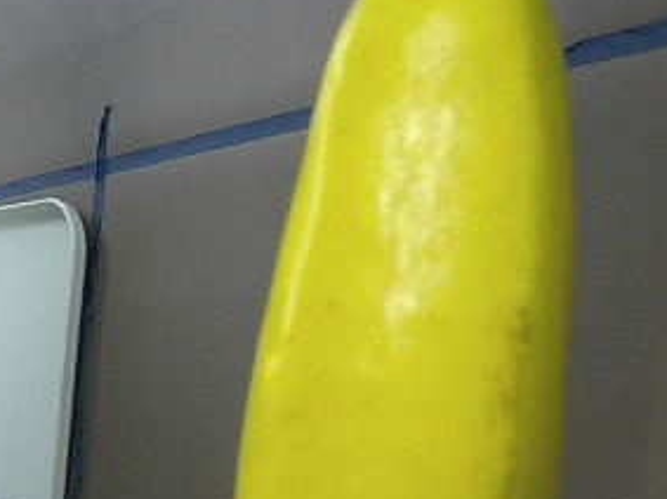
What is the depth value of the spot at pixel x=423, y=76, in centimetres?
approx. 14 cm
i need the depth for the spot at pixel x=470, y=17
Give it in centimetres.
approx. 14 cm
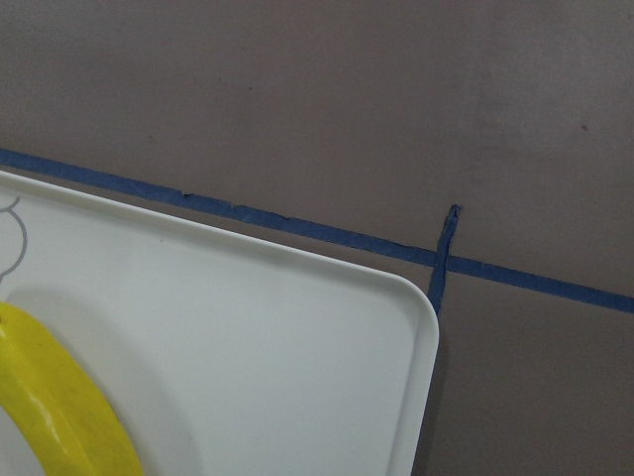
What is the depth value of the spot at pixel x=370, y=72, in centimetres?
approx. 30 cm
i need the depth for the spot at pixel x=589, y=266
Give it in centimetres.
approx. 29 cm
